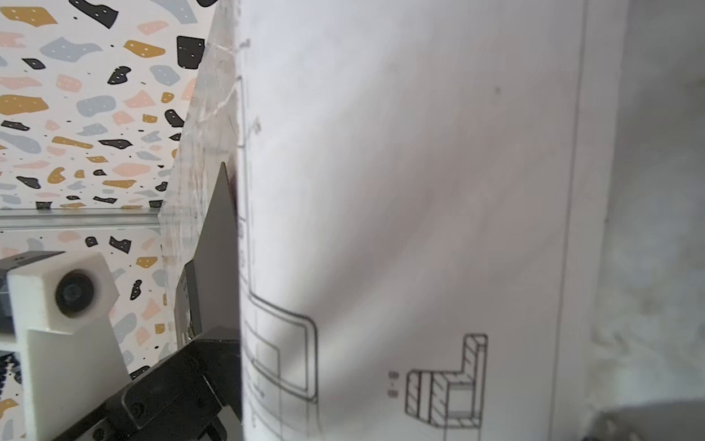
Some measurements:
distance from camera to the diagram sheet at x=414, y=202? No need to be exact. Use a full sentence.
In camera coordinates, the diagram sheet at x=414, y=202 has a depth of 8 cm.
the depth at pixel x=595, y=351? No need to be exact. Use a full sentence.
The estimated depth of pixel x=595, y=351 from the camera is 8 cm.
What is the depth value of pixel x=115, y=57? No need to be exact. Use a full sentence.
The distance between the lens and pixel x=115, y=57 is 50 cm.
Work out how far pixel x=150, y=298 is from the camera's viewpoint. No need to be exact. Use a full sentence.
From the look of it, pixel x=150, y=298 is 89 cm from the camera.
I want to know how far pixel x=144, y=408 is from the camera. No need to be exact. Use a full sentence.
The distance between the lens and pixel x=144, y=408 is 20 cm.
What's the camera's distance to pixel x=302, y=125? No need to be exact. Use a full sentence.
The distance between the lens and pixel x=302, y=125 is 9 cm.
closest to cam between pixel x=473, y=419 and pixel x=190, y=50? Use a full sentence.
Of pixel x=190, y=50 and pixel x=473, y=419, the one nearer the lens is pixel x=473, y=419.
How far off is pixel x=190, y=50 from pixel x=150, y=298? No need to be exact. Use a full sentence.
Measured in 3D, the distance from pixel x=150, y=298 to pixel x=190, y=50 is 58 cm.
